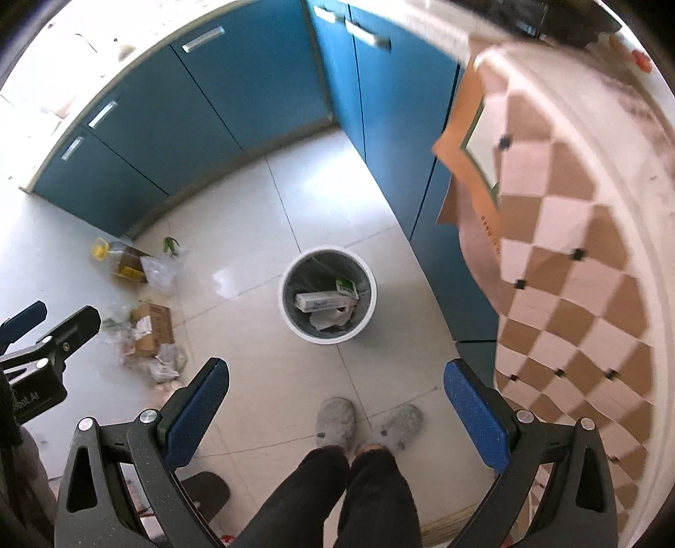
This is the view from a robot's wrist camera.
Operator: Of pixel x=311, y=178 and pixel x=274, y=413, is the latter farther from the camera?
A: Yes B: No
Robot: B
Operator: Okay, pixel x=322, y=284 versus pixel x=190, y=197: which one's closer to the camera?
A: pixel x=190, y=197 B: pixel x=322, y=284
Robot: B
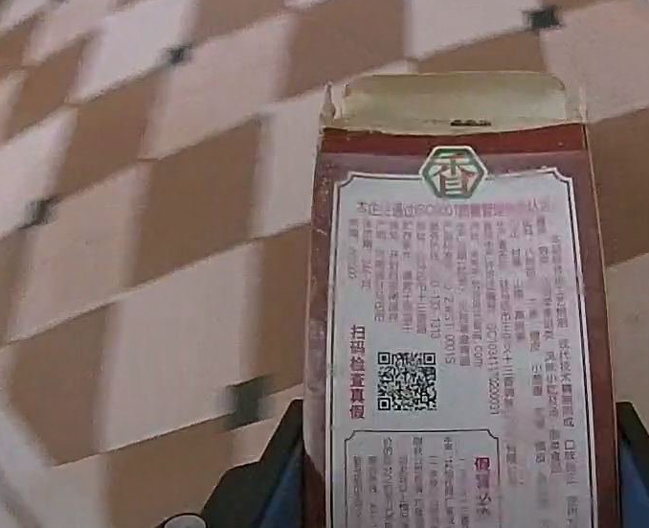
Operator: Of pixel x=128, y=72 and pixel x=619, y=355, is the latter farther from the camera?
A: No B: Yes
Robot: A
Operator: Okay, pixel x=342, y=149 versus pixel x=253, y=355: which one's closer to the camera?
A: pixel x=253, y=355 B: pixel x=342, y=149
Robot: B
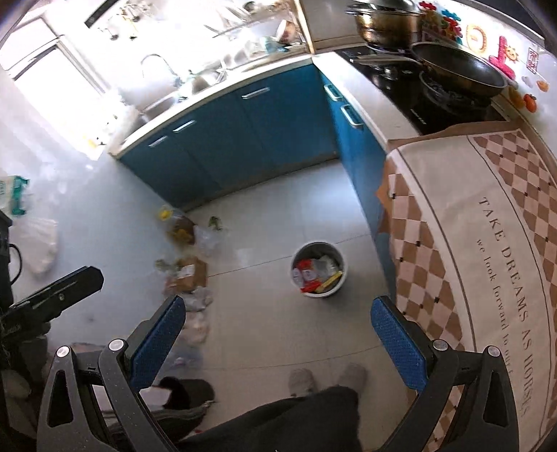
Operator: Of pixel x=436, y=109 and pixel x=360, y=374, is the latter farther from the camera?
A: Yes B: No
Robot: A
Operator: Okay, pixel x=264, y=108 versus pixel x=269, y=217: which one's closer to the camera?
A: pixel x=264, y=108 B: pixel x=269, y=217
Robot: A
